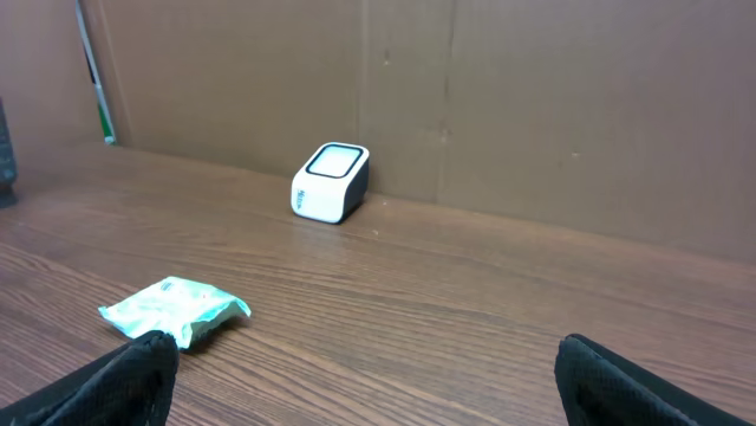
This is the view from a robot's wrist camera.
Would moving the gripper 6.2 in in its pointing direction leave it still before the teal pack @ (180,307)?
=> yes
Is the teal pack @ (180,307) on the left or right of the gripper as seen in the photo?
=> The teal pack @ (180,307) lies to the gripper's left.
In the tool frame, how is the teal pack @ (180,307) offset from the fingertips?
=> In the end effector's own frame, reaching the teal pack @ (180,307) takes a move of 7.0 in to the left, 5.9 in down and 8.0 in forward.
